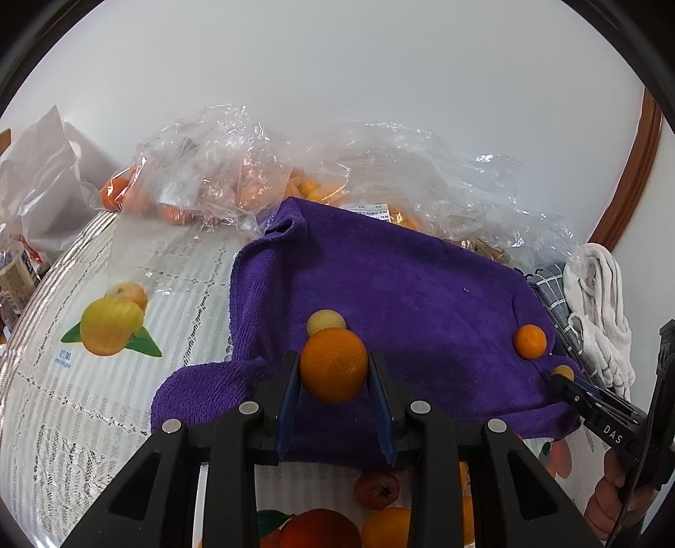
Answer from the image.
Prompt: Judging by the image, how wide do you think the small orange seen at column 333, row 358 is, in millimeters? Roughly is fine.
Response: 28 mm

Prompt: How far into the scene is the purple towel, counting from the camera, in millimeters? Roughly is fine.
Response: 236 mm

